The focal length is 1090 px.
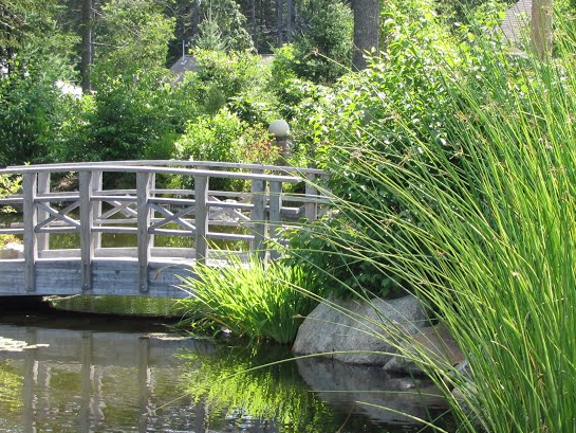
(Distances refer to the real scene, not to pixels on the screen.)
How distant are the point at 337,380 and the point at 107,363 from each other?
6.88ft

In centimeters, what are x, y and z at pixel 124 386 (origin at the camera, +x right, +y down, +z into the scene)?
(-127, 132, 858)

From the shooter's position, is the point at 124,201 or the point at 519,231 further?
the point at 124,201

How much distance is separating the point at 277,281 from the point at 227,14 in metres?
33.8

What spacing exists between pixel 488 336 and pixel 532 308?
1.02 ft

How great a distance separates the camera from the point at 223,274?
422 inches

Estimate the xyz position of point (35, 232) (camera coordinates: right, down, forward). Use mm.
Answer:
(-2691, 169, 11874)

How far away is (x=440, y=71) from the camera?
3.82m

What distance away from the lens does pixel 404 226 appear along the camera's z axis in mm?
3725

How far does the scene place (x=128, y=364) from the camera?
9532 mm

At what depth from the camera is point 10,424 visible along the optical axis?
7.43 metres

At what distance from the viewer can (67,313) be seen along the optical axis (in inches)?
491

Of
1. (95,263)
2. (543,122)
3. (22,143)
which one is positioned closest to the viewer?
(543,122)

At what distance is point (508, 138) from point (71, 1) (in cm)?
4254

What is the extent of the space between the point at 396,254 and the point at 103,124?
55.5 feet

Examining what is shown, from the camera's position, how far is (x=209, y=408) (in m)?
7.77

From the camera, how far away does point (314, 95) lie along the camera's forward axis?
12.1 meters

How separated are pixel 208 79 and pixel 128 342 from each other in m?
15.3

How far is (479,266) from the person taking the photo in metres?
3.42

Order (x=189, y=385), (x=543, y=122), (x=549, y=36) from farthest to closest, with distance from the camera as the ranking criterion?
(x=189, y=385), (x=543, y=122), (x=549, y=36)

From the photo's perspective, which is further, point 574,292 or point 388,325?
point 388,325

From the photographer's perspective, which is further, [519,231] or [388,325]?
[388,325]

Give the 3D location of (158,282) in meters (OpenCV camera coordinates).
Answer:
(-1.36, 0.69, 11.63)
